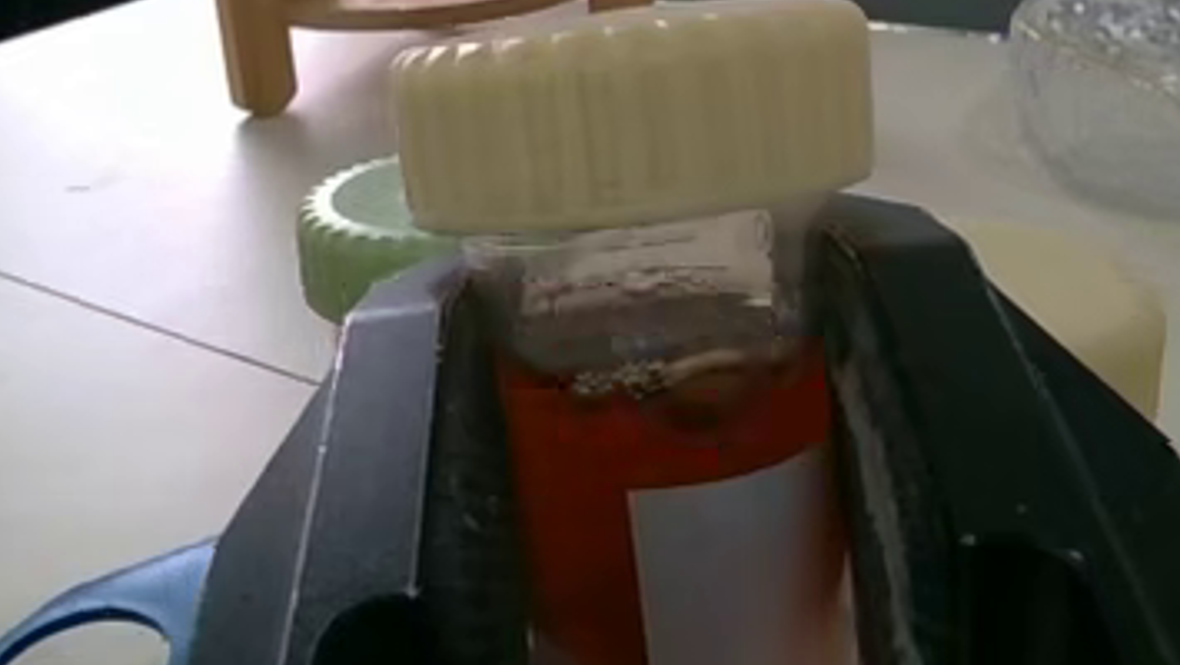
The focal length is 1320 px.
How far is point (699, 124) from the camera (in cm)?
7.9
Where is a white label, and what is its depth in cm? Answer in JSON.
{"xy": [746, 563], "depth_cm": 8.7}
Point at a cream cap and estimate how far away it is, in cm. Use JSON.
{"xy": [679, 111], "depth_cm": 7.9}
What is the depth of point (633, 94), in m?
0.079
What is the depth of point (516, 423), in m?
0.090
